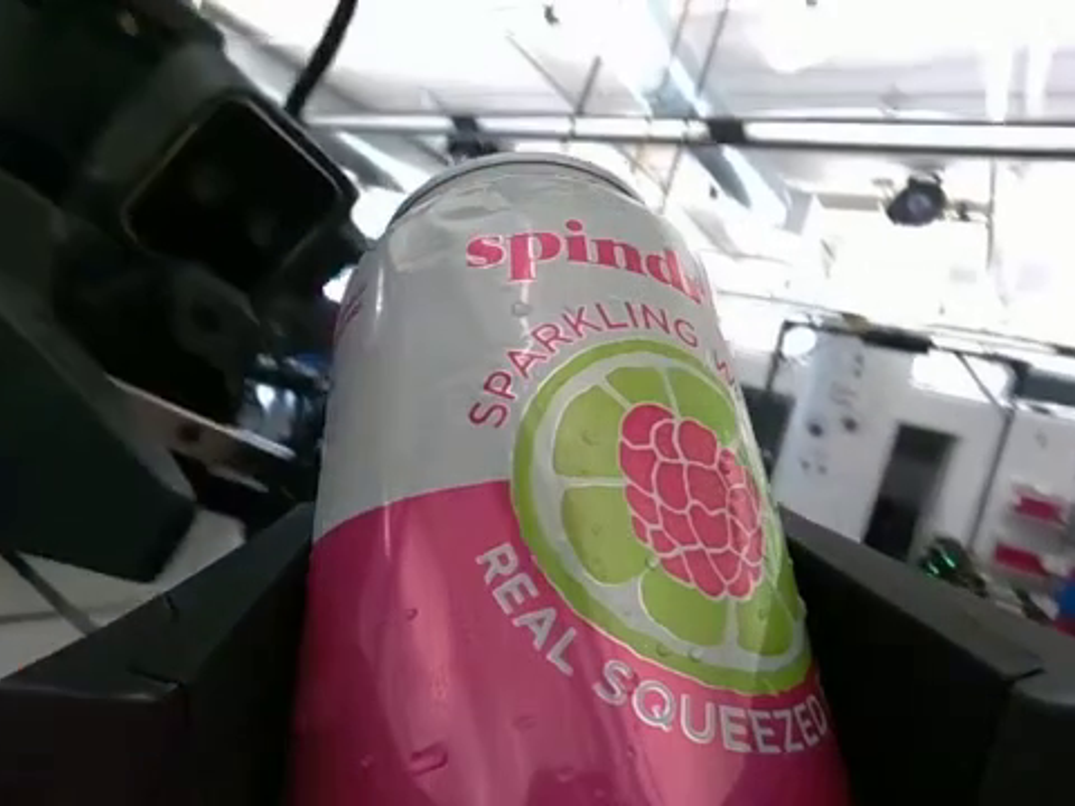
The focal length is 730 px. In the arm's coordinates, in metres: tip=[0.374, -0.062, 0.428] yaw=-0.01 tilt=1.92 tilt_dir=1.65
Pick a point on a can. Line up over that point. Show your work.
Can: pixel (556, 659)
Going straight down, the gripper lands at: (548, 527)
Error right in the picture ≈ -0.002 m
Error up in the picture ≈ -0.039 m
Picture right, in the arm's axes = (cos(yaw), sin(yaw)) = (cos(-0.01), sin(-0.01)) = (1.000, -0.010)
Picture up, in the arm's axes = (-sin(yaw), cos(yaw)) = (0.010, 1.000)
Move = error right × picture right + error up × picture up = -0.002 × (1.000, -0.010) + (-0.039) × (0.010, 1.000) = (-0.002, -0.039) m
New position = tip + move = (0.374, -0.062) + (-0.002, -0.039) = (0.372, -0.101) m
Distance to move = √((-0.002)² + (-0.039)²) = 0.039 m
Lined up before the move (within 0.02 m)? 0.039 ≥ 0.02, so no
